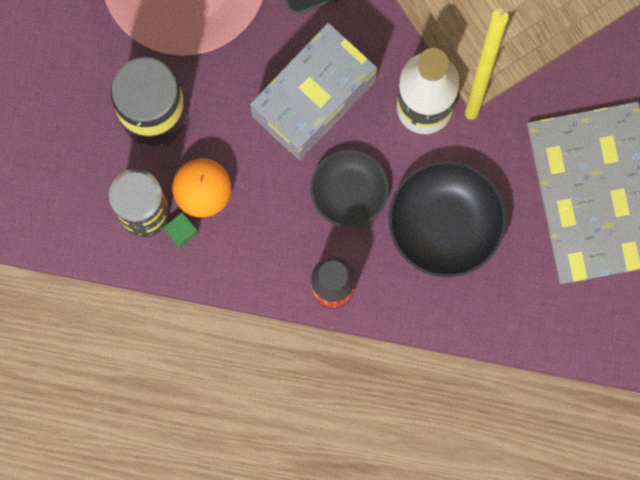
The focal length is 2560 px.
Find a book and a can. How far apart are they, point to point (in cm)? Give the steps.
Book: pixel (591, 189), depth ~ 271.6 cm
Can: pixel (139, 203), depth ~ 259.2 cm
Gap in the image plane ~ 47.1 cm
Depth gap = 271.6 - 259.2 = 12.4 cm
Total distance = sqrt(gap in the image plane**2 + depth gap**2) = sqrt(47.1**2 + 12.4**2) = 48.7 cm
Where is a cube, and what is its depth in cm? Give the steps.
Pixel: (180, 230)
Edge pixels: (172, 220), (189, 240)
Apparent size = sqrt((189 - 172)**2 + (240 - 220)**2) = 26 px
True size ~ 2.8 cm
Depth = focal length * true size / apparent size = 2560 * 2.8 / 26 = 275.7 cm
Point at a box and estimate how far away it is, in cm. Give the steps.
Pixel: (313, 91)
Edge pixels: (272, 134), (354, 48)
Apparent size = sqrt((354 - 272)**2 + (134 - 48)**2) = 119 px
True size ~ 12.5 cm
Depth = focal length * true size / apparent size = 2560 * 12.5 / 119 = 268.9 cm
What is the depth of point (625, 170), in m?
2.719
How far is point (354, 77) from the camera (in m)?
2.669
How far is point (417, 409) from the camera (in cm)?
353.4
